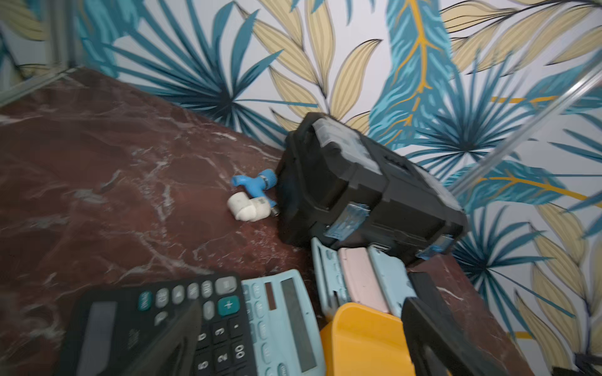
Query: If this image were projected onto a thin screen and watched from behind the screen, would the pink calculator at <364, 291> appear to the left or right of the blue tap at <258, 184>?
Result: left
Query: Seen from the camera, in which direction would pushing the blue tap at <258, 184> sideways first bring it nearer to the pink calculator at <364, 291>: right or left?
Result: right
